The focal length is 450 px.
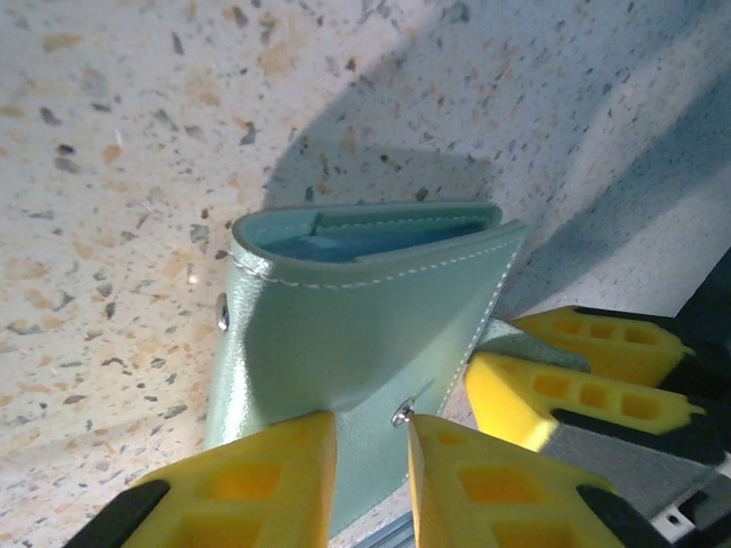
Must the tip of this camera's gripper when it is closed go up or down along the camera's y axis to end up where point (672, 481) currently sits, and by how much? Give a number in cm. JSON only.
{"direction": "down", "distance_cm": 1.8}

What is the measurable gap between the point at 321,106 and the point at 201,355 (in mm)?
52

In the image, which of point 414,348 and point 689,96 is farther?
point 689,96

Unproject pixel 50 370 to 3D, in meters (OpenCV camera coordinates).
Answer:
(-0.049, 0.015, 0.069)

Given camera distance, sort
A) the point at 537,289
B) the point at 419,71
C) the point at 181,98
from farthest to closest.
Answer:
the point at 537,289, the point at 419,71, the point at 181,98

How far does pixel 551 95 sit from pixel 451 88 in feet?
0.124

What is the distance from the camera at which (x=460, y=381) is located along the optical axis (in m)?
0.187

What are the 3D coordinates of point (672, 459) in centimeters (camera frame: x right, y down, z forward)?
(7.5, 4.6, 10.8)

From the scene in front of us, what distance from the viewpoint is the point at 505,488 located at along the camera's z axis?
0.232 feet

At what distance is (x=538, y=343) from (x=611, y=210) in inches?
3.10

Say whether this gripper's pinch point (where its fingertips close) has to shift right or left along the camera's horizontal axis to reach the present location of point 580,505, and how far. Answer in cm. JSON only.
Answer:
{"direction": "right", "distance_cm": 2.7}

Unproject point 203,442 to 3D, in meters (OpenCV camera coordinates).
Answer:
(-0.038, 0.039, 0.103)

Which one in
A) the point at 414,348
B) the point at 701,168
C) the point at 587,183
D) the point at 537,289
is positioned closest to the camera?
the point at 414,348

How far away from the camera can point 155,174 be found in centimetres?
6.2

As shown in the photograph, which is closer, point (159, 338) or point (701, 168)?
point (159, 338)

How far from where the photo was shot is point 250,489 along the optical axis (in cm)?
7.1

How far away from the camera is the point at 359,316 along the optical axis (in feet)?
0.267

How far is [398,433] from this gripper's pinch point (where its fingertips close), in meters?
0.037

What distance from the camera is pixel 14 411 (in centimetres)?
6.9

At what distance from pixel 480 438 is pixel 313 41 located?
0.228 feet

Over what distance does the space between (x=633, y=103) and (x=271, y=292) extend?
0.137 meters

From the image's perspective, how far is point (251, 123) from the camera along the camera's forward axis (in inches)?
2.64

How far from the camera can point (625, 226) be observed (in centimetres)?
21.0

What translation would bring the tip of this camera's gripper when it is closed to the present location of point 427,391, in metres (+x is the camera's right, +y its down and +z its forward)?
(0.016, -0.001, 0.032)

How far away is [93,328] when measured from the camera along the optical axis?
0.228 ft

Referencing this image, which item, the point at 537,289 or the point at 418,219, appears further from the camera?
the point at 537,289

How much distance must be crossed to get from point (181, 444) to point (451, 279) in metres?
0.070
